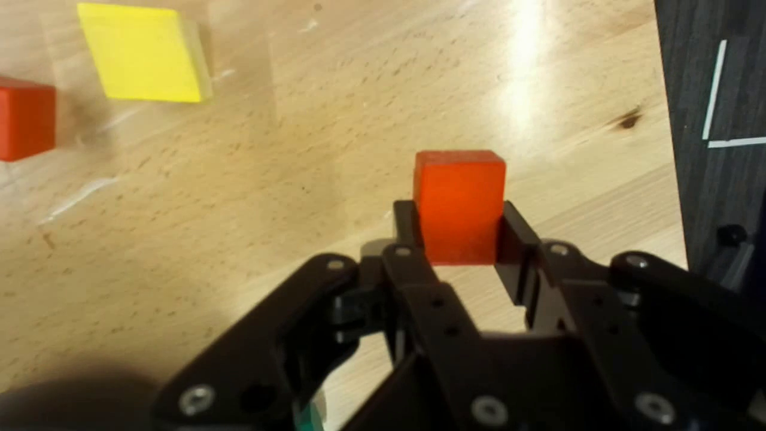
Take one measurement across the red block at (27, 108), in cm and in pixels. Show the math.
Actual size ≈ 2.9 cm
Edge pixels: (27, 81), (27, 156)
Apparent size = 156 - 81 = 75 px
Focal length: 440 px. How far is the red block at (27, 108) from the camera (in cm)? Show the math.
Distance from the camera = focal length * actual size / apparent size = 440 * 2.9 / 75 = 17.0 cm
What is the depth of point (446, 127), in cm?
23.6
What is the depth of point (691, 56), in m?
1.30
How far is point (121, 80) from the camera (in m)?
0.16
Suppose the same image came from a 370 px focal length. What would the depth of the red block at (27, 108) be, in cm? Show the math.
Distance from the camera = focal length * actual size / apparent size = 370 * 2.9 / 75 = 14.3 cm
